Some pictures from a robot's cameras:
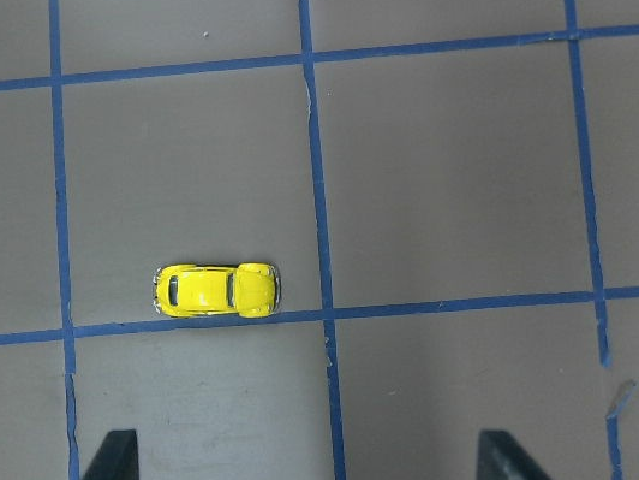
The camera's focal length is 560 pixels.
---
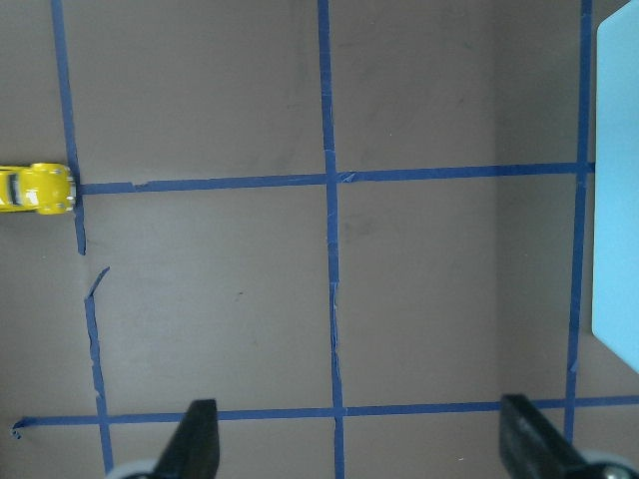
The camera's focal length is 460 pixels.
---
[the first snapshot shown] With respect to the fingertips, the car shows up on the left side of the frame.
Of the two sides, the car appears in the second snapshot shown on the left.
